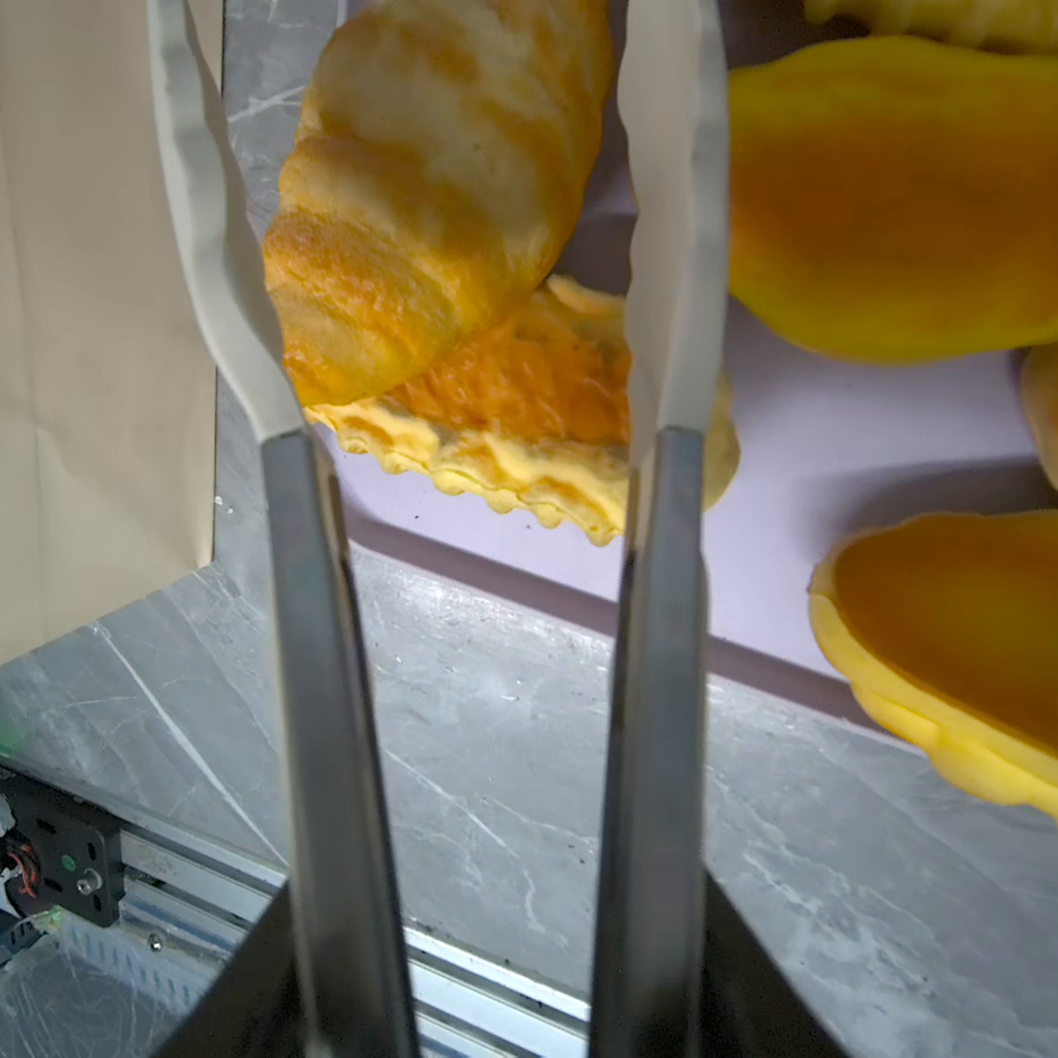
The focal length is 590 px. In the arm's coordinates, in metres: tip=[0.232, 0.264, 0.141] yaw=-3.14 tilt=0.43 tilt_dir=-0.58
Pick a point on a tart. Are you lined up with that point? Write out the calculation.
Tart: at (525, 459)
Going straight down, the gripper lands at: (616, 580)
Error right in the image ≈ -0.019 m
Error up in the image ≈ 0.046 m
Image right, in the arm's axes = (cos(yaw), sin(yaw)) = (cos(-3.14), sin(-3.14)) = (-1.000, -0.002)
Image up, in the arm's axes = (-sin(yaw), cos(yaw)) = (0.002, -1.000)
Move = error right × image right + error up × image up = -0.019 × (-1.000, -0.002) + 0.046 × (0.002, -1.000) = (0.019, -0.046) m
Goal = tip + move = (0.232, 0.264) + (0.019, -0.046) = (0.251, 0.218) m
Length of the move = √(0.019² + (-0.046)²) = 0.050 m
Lined up (within 0.02 m)? 0.050 ≥ 0.02, so no
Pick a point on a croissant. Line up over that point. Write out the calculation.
Croissant: at (435, 183)
Going straight down, the gripper lands at: (616, 580)
Error right in the image ≈ -0.032 m
Error up in the image ≈ 0.105 m
Image right, in the arm's axes = (cos(yaw), sin(yaw)) = (cos(-3.14), sin(-3.14)) = (-1.000, -0.002)
Image up, in the arm's axes = (-sin(yaw), cos(yaw)) = (0.002, -1.000)
Move = error right × image right + error up × image up = -0.032 × (-1.000, -0.002) + 0.105 × (0.002, -1.000) = (0.032, -0.105) m
Goal = tip + move = (0.232, 0.264) + (0.032, -0.105) = (0.264, 0.159) m
Length of the move = √(0.032² + (-0.105)²) = 0.110 m
Already lined up (within 0.02 m)? 0.110 ≥ 0.02, so no
